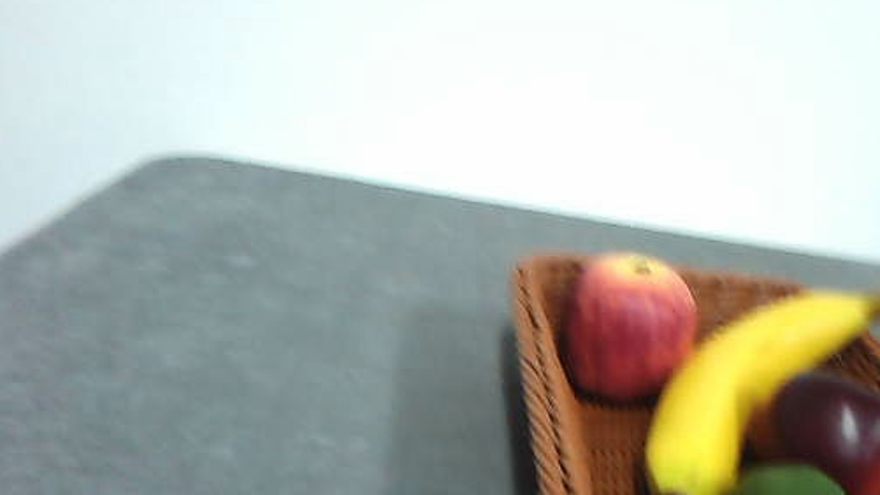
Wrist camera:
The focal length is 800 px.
To reach the dark maroon round fruit at pixel x=843, y=436, the red apple would have to move horizontally in the image, toward the right.
Toward the red apple at pixel x=631, y=323, the yellow curved banana at pixel x=750, y=387 needs a camera-frame move of 5.7 cm to the left, 3.1 cm up and 0.7 cm forward.
the on-screen vertical direction for getting the red apple to the dark maroon round fruit at pixel x=843, y=436 is down
